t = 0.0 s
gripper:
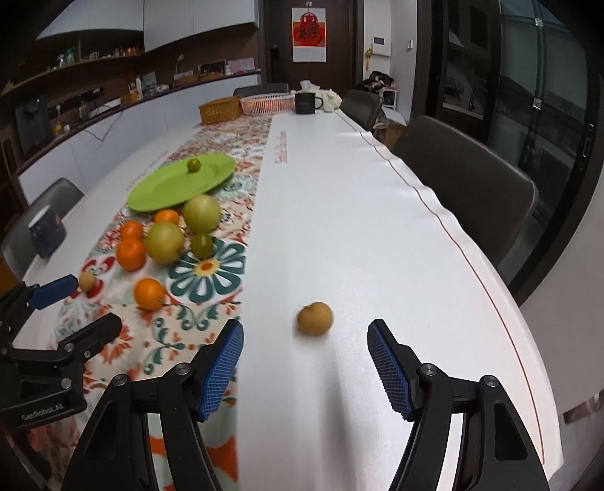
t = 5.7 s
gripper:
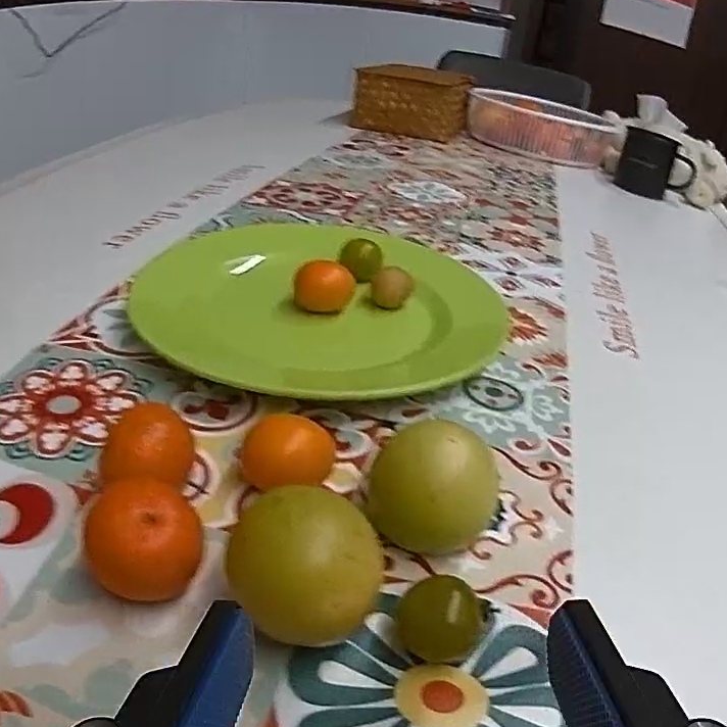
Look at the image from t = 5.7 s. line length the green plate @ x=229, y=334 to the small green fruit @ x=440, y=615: 8.2 inches
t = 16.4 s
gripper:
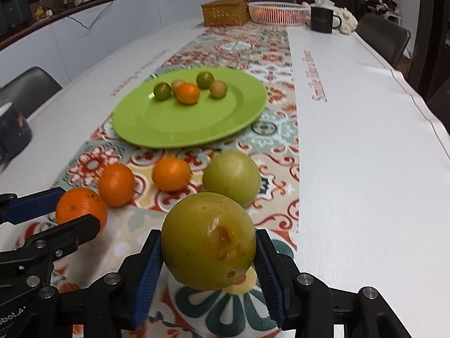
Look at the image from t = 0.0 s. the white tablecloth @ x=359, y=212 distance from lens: 11.9 inches
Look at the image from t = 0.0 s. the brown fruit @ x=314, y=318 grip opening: 1.1 inches
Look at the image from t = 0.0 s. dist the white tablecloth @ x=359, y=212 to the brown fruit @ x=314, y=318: 7.2 inches
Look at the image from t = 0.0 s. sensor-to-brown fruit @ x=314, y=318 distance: 6.7 inches
